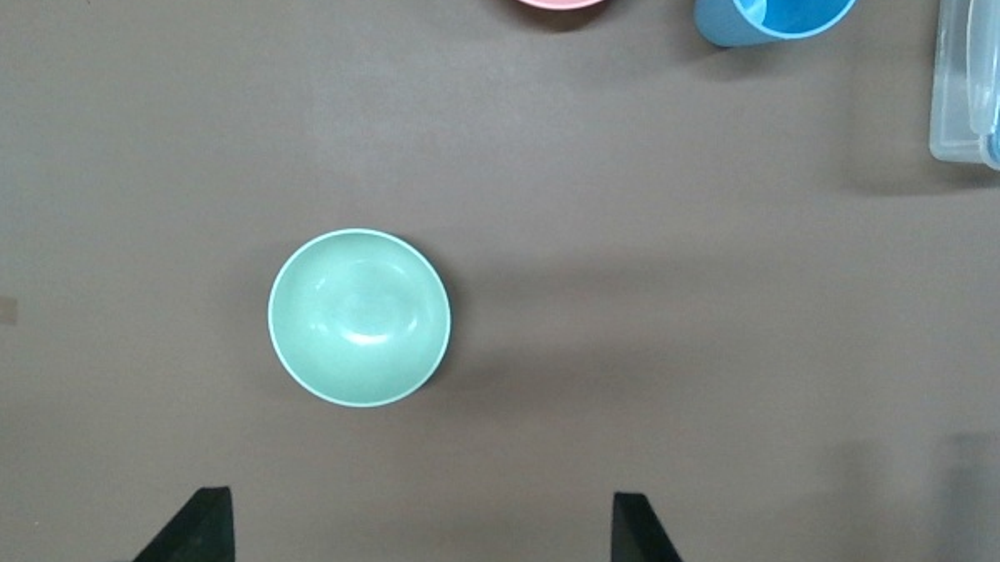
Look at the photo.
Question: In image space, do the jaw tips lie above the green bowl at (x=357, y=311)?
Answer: no

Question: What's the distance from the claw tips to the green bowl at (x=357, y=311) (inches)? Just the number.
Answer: 15

